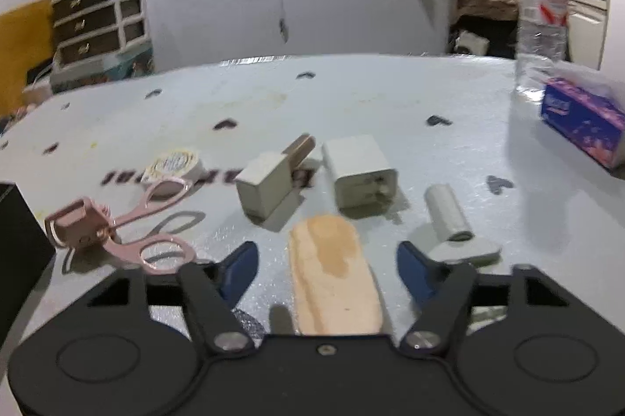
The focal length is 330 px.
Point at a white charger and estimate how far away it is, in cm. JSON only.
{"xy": [360, 175], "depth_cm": 21.3}
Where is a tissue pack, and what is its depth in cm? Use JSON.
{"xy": [591, 121], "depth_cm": 24.2}
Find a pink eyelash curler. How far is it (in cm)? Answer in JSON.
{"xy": [85, 223], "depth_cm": 17.7}
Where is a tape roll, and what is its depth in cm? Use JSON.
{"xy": [173, 164], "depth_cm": 25.4}
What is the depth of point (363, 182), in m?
0.215
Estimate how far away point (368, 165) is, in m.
0.219
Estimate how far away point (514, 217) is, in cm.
20.3
